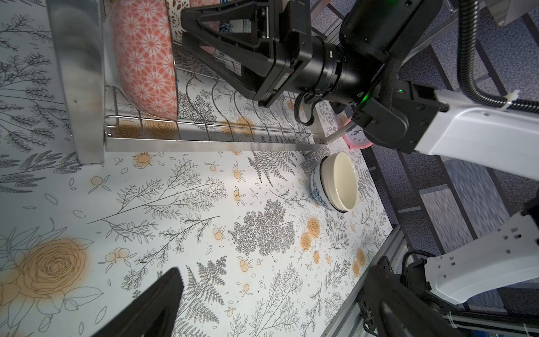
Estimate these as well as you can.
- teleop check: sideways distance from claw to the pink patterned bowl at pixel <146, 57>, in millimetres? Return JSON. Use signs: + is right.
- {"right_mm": -104}
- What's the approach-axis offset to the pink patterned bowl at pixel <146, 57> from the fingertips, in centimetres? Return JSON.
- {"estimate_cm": 11.5}
